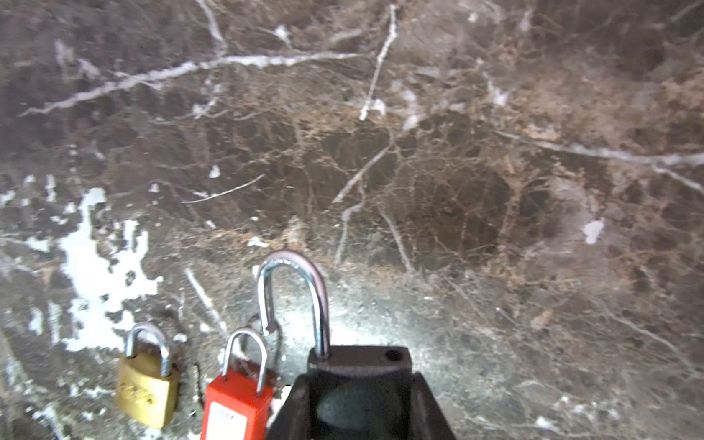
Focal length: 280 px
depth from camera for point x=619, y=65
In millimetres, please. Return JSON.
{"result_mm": 127}
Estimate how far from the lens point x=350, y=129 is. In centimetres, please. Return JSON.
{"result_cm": 16.3}
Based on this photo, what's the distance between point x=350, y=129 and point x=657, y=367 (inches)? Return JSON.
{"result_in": 7.6}
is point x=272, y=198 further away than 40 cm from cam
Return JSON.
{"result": false}
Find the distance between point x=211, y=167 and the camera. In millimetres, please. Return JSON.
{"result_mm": 189}
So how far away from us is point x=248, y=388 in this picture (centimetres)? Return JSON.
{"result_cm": 18.8}
